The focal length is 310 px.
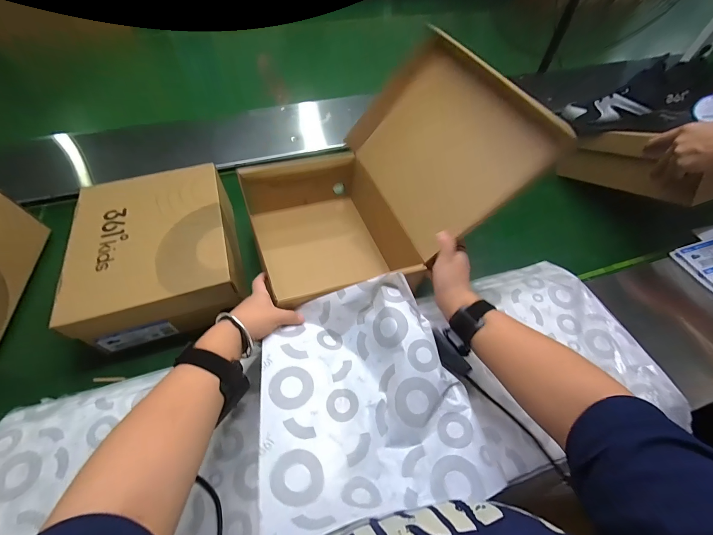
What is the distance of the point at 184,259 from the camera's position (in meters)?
0.49

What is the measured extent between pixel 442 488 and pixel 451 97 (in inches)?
19.05

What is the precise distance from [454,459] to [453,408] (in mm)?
48

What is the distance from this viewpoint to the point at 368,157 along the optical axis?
21.91 inches

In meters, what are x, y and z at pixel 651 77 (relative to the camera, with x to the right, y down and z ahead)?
(0.513, -0.330, 0.539)

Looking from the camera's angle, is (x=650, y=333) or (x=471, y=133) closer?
(x=471, y=133)

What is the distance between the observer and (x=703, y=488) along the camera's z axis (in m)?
0.19

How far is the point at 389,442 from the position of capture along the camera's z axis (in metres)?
0.32

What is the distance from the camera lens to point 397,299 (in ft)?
1.28

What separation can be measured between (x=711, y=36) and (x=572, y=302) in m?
0.89

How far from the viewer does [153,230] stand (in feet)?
1.69

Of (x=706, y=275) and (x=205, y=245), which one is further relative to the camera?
(x=706, y=275)

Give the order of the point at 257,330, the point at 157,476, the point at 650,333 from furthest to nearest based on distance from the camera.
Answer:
the point at 650,333 → the point at 257,330 → the point at 157,476

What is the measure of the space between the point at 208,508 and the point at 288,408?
15.3cm

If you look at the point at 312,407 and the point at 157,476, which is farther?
the point at 312,407

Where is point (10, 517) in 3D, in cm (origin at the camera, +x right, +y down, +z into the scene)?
(-37.2, 26.9, 33.4)

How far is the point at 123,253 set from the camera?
1.595 feet

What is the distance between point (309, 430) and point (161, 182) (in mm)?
507

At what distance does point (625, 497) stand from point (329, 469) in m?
0.23

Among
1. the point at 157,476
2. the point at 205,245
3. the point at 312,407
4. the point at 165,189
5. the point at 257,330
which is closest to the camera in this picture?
the point at 157,476

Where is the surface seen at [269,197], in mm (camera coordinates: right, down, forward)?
(-170, -137, 609)

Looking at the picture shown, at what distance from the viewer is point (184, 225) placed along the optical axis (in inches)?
20.62

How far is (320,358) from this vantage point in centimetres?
37.9
